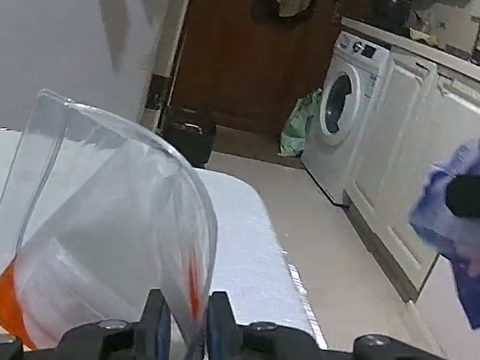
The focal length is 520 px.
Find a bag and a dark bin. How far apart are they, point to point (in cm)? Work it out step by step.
Bag: at (292, 141), depth ≈ 311.2 cm
Dark bin: at (189, 129), depth ≈ 251.8 cm
Gap in the image plane ≈ 63.2 cm
Depth gap = 311.2 - 251.8 = 59.4 cm
Total distance = √(gap in the image plane² + depth gap²) = √(63.2² + 59.4²) = 86.7 cm
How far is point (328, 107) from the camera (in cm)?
276.7
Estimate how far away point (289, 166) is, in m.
3.010
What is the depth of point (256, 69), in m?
3.106
